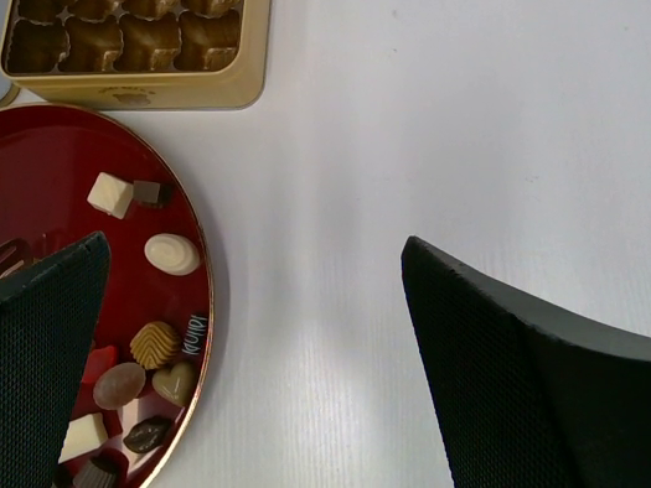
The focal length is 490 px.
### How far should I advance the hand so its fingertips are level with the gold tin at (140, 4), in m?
roughly 0.256 meters

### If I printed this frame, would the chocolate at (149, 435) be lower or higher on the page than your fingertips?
lower

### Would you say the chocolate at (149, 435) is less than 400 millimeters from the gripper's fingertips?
yes

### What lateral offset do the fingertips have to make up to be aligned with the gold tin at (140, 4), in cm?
8.9 centimeters to the left

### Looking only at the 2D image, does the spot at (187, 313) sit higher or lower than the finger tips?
lower

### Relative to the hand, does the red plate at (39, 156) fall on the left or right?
left

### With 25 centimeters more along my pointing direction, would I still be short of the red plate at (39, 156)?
no

